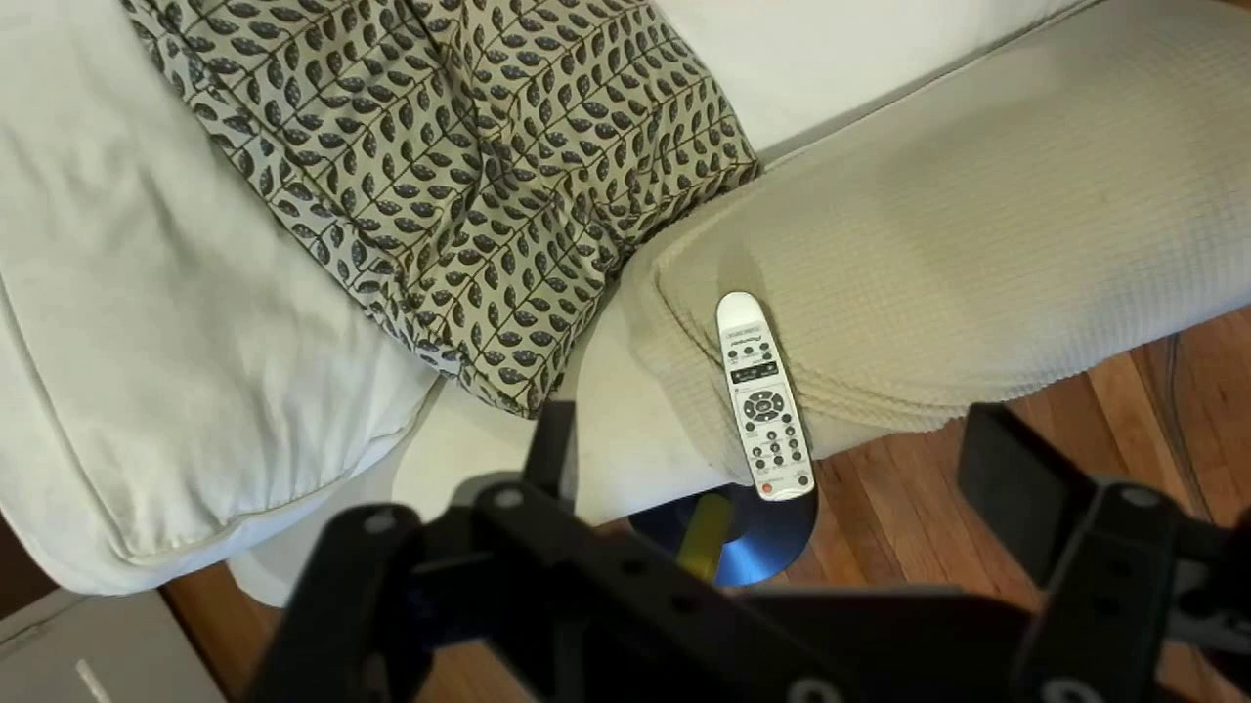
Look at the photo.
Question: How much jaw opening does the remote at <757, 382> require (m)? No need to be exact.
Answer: roughly 0.04m

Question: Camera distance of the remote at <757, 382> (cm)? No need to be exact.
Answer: Maybe 53cm.

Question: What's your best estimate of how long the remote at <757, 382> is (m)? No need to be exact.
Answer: It's about 0.17m long.

